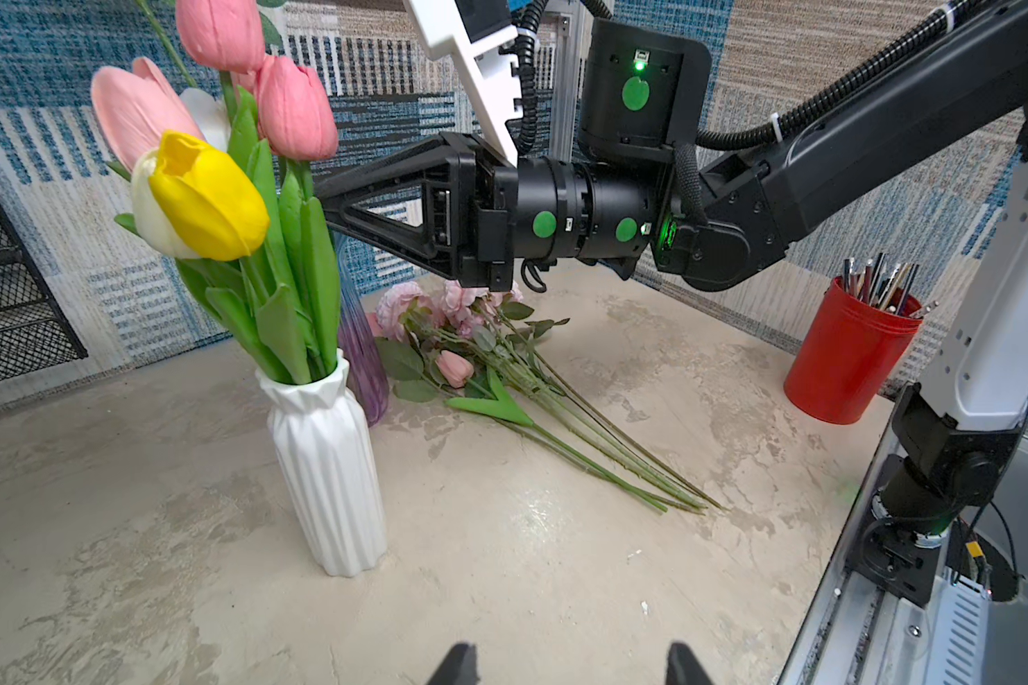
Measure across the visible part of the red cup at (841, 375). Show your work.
Actual size ≈ 15.0 cm
Endpoints: (821, 419), (873, 307)
Size in the image = √((873 - 821)² + (419 - 307)²) = 123 px
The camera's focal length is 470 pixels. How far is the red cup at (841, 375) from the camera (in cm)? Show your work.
Distance = focal length · actual size / size in the image = 470 · 15.0 / 123 = 57.3 cm
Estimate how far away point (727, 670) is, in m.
0.367
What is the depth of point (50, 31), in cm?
41.4
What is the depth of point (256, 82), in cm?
24.0
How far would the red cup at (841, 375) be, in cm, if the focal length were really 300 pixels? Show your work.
Distance = focal length · actual size / size in the image = 300 · 15.0 / 123 = 36.6 cm
